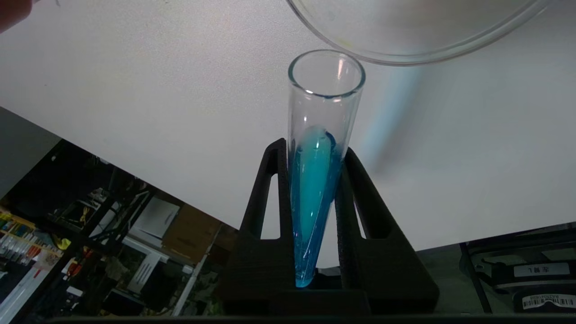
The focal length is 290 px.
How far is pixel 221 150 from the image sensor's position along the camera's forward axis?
0.281 metres

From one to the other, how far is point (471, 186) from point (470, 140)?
47 mm

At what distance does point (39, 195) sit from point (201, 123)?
173.7 centimetres

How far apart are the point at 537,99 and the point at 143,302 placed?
115.94 inches

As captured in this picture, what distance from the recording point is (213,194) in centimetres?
37.5

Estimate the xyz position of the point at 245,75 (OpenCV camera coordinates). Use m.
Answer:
(-0.027, -0.057, 0.197)

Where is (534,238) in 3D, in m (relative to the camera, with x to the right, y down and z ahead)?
(0.204, 0.064, 0.235)

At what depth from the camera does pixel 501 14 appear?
3.60 inches

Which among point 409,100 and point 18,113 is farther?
point 18,113

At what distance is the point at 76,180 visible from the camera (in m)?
1.551

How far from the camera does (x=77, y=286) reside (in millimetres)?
2105

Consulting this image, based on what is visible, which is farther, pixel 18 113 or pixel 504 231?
pixel 18 113

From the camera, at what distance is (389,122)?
0.186 metres

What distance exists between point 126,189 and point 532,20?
143.5 cm

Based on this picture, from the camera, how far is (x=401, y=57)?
0.355 ft

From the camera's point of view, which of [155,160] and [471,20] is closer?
[471,20]

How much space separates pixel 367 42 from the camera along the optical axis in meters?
0.112
